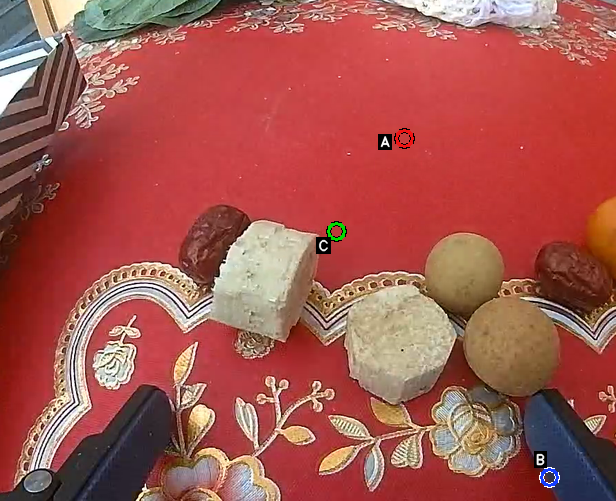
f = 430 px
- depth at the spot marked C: 15.3 cm
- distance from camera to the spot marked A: 18.5 cm
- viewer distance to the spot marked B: 8.1 cm
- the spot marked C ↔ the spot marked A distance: 6.3 cm
